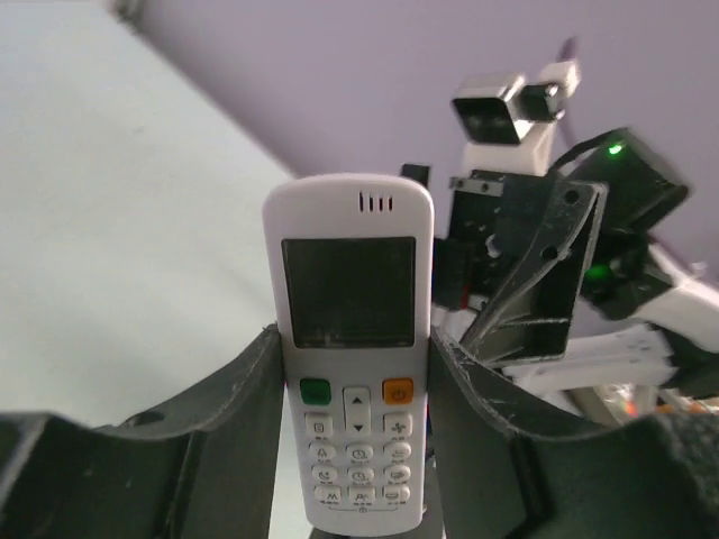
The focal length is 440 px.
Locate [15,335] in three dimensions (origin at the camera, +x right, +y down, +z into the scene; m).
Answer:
(-0.301, 0.054, 0.375)

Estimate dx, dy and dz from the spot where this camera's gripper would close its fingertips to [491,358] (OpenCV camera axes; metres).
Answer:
(0.071, 0.029, 0.088)

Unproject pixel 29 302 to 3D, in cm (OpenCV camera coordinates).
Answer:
(-30.5, 2.7, 39.6)

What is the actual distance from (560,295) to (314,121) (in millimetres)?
624

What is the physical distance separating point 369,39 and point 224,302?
45.6cm

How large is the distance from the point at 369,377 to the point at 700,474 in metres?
0.113

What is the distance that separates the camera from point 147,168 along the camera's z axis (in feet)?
1.893

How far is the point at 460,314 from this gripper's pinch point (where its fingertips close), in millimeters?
195

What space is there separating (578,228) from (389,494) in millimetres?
162

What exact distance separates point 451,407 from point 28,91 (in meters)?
0.655

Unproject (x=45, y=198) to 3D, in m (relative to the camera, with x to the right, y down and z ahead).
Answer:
(-0.339, -0.080, 0.463)

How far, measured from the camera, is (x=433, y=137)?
0.722m

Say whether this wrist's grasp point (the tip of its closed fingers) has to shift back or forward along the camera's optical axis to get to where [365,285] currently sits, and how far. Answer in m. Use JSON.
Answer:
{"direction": "back", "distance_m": 0.022}

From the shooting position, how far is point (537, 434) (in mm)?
68

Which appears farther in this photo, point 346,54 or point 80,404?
point 346,54

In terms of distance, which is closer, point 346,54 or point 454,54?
point 454,54

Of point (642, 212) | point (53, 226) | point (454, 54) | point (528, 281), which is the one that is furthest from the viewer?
point (454, 54)

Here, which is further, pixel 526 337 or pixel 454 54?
pixel 454 54

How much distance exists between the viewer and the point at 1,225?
0.420 metres

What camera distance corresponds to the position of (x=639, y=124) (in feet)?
2.044

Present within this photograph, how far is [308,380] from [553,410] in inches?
3.13

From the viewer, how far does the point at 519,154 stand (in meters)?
0.284

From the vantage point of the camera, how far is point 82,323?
41.4cm

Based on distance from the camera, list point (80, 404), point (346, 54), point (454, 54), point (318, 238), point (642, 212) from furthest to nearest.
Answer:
point (346, 54)
point (454, 54)
point (80, 404)
point (642, 212)
point (318, 238)

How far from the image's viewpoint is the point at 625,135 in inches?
11.41

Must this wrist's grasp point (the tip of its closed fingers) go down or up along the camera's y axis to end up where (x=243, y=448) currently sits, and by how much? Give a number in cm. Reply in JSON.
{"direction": "down", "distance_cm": 1.7}

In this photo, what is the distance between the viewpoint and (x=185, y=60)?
0.777 meters
